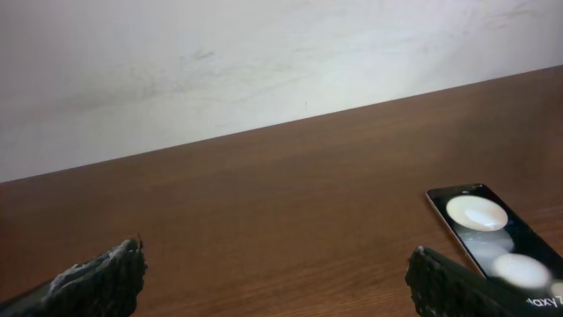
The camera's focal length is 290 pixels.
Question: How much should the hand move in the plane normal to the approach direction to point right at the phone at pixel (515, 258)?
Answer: 21.4 cm to the right, 12.4 cm down

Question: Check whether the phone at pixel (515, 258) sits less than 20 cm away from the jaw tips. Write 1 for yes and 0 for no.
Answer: 0

